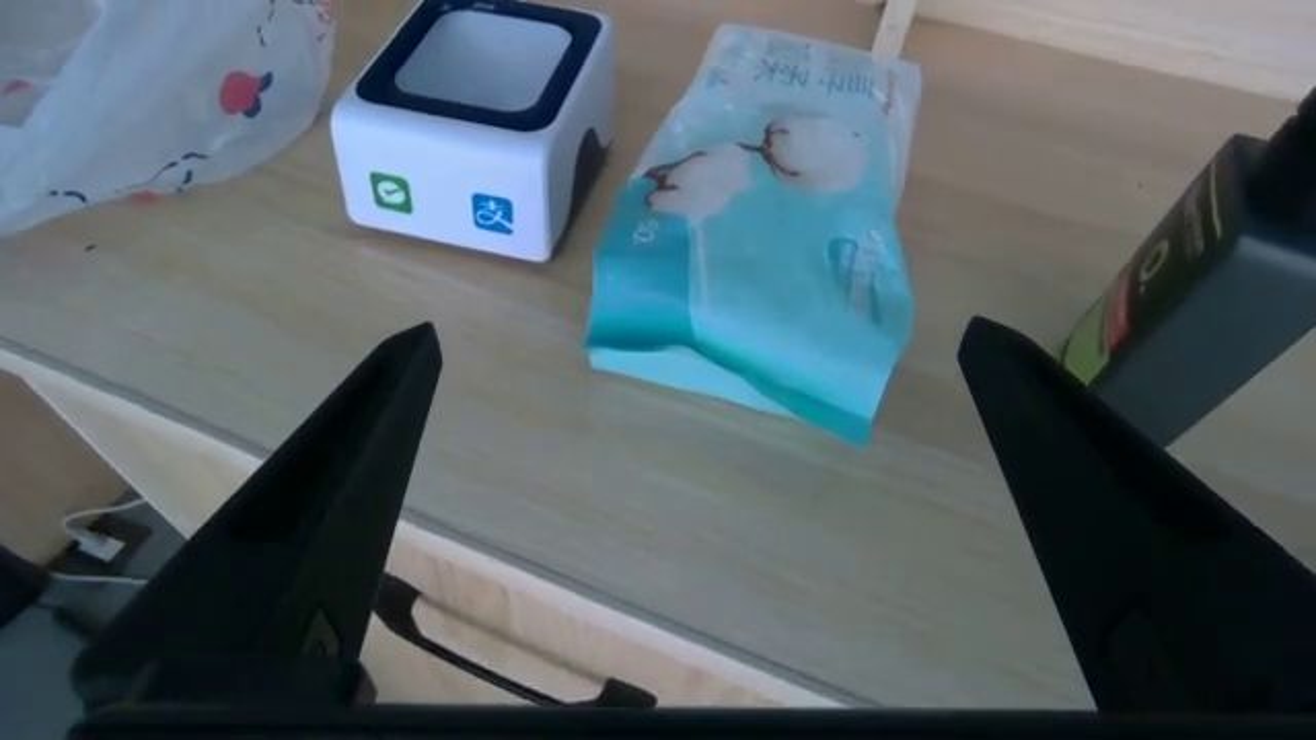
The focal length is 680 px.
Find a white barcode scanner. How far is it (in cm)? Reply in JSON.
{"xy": [478, 124], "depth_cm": 27.0}
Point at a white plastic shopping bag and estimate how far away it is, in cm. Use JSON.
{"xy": [144, 93], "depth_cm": 27.3}
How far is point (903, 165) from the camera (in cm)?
29.1
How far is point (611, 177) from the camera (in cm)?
34.8
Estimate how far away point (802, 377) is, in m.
0.22
